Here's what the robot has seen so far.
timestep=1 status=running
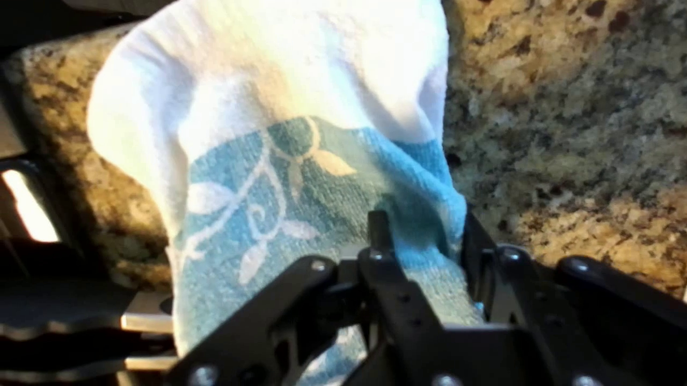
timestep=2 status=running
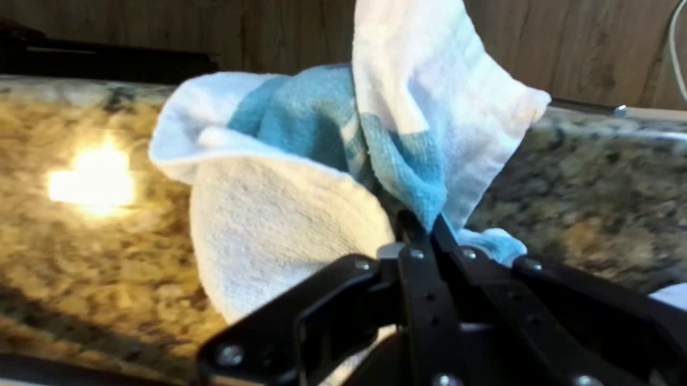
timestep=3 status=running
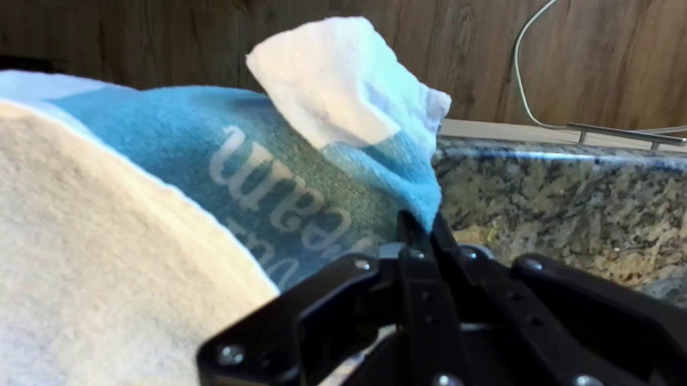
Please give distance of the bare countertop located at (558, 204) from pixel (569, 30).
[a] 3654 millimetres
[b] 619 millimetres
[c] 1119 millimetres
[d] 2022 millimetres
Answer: c
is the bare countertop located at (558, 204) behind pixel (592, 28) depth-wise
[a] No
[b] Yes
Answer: a
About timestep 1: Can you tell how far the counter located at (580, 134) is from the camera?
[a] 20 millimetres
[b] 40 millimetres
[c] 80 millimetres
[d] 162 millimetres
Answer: d
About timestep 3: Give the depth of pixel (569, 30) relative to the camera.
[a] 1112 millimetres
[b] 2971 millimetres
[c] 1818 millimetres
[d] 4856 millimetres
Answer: a
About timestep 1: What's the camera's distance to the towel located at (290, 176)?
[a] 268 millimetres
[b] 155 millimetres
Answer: b
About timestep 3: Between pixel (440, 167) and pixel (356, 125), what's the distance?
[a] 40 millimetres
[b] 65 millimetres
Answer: b
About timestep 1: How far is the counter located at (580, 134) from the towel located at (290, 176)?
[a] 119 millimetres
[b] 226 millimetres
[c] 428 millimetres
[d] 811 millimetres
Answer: a
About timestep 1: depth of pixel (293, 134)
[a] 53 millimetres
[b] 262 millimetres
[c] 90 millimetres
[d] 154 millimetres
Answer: d
